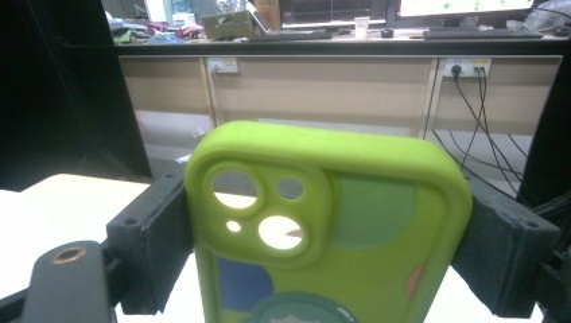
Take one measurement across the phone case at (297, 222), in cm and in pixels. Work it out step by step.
Physical span ≈ 7.6 cm
Opposite edges: (191, 222), (467, 222)
Span in pixels = 467 - 191 = 276 px
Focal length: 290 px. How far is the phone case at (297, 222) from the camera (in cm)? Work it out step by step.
Distance from the camera = focal length · physical span / span in pixels = 290 · 7.6 / 276 = 8.0 cm
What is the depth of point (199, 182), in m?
0.08
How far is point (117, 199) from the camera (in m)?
0.51
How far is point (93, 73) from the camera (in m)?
1.30
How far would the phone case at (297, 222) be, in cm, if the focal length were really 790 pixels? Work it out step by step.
Distance from the camera = focal length · physical span / span in pixels = 790 · 7.6 / 276 = 21.8 cm
